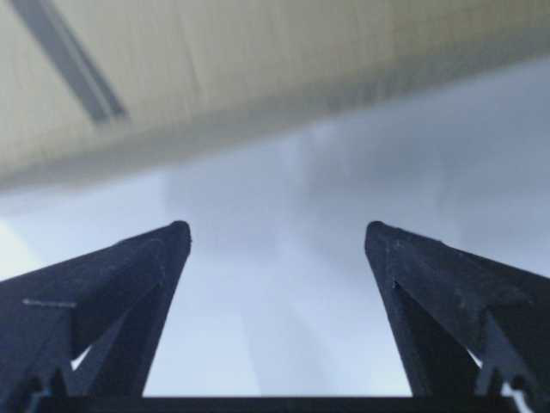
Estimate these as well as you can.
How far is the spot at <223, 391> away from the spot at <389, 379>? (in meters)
0.078 meters
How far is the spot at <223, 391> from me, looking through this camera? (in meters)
0.267 meters
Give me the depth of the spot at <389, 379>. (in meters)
0.258 meters
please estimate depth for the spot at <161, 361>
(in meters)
0.268 meters
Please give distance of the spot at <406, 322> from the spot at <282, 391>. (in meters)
0.138 meters
